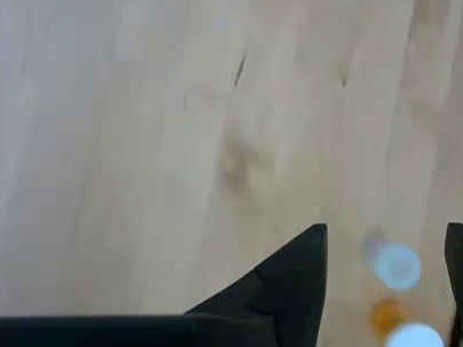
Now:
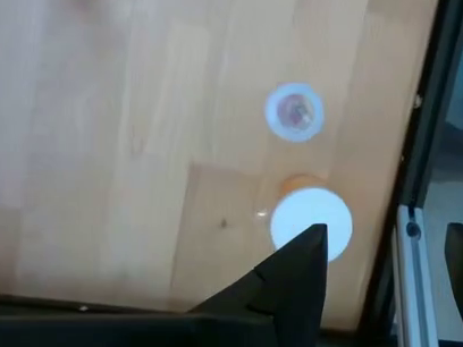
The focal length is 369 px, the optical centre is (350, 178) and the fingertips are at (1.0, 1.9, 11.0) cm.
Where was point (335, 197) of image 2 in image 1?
[429, 329]
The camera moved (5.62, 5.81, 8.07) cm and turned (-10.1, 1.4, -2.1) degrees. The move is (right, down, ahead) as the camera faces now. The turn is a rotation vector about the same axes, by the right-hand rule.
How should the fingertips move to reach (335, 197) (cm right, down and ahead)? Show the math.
Match in image 1: (429, 329)
Lens distortion: small
Without the rotation = (429, 329) rotated by (10.1, -1.4, 2.1) degrees = (412, 259)
Shift in x = 412 - 335 = 77 px
Pixels from centre = 412 - 350 = 62 px
Depth = (focal length * move right - pixels from centre * move ahead) / shift = (369 * 5.62 - 62 * 8.07) / 77 = (2073.78 - 500.34) / 77 = 1573.44 / 77 = 20.4 cm
Right of the camera = (x - centre x) * depth / focal length = (335 - 350) * 20.4 / 369 = -0.8 cm
Down from the camera = (y - centre y) * depth / focal length = (197 - 178) * 20.4 / 369 = 1.1 cm
From the fingertips = (right, down, depth) - fingertips = (-0.8, 1.1, 20.4) - (1.0, 1.9, 11.0) = (-1.8, -0.8, 9.4) cm
Would the fingertips close on that exact spot? no
